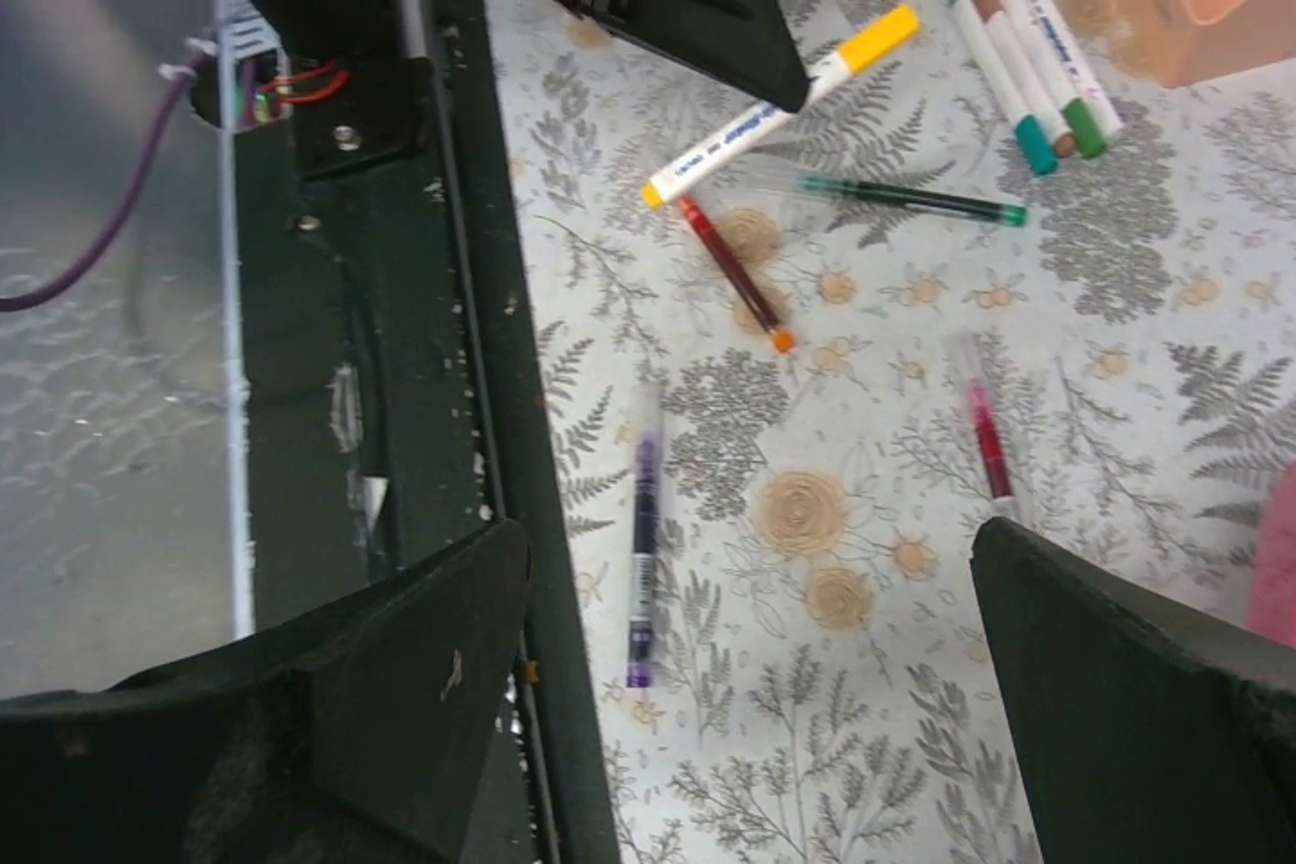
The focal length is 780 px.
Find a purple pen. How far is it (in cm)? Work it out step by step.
Location: (648, 395)
Opposite edges: (641, 687), (649, 384)
Size in the image = √((649 - 641)² + (687 - 384)²) = 303 px
Actual size ≈ 14.2 cm
Depth = focal length × actual size / size in the image = 780 × 14.2 / 303 = 36.6 cm
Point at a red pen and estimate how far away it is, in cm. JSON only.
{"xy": [697, 216], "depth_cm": 40.1}
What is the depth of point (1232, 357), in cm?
36.0
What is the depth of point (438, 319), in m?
0.41
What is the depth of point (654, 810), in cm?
32.6
